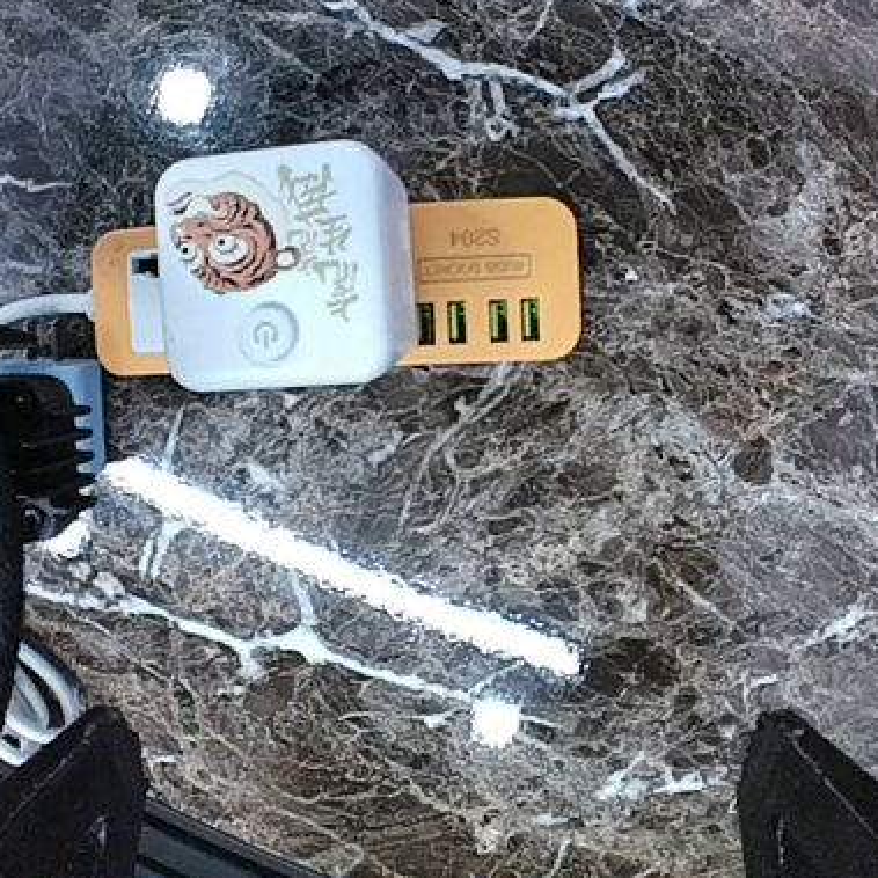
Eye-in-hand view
Before grasping the white adapter block at (286, 242), what lateral and vertical alignment move is needed?
A: 1.4 inches to the right, 1.4 inches down B: 1.4 inches to the left, 1.4 inches up C: 1.4 inches to the right, 1.4 inches up D: 1.4 inches to the left, 1.4 inches down

B

how far till the fingertips are even with the orange power strip
A: 2.7 inches B: 6.3 inches C: 1.8 inches D: 4.1 inches

B

Determine whether the orange power strip is positioned to the right of the gripper in the frame.
A: Yes B: No

A

How far forward along the tool axis does the white adapter block at (286, 242) sit relative to the gripper's fingertips?
A: 4.3 inches B: 2.6 inches C: 7.1 inches D: 11.6 inches

A

